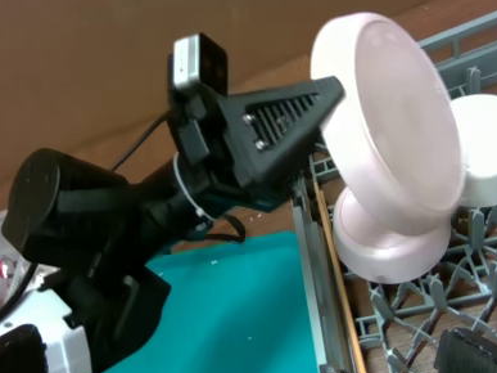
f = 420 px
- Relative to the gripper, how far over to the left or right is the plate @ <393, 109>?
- 10.5 cm right to line up with the plate @ <393, 109>.
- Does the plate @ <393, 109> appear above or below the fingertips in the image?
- The plate @ <393, 109> appears above the fingertips in the image.
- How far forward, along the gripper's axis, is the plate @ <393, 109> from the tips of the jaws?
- The plate @ <393, 109>: 22.0 cm.
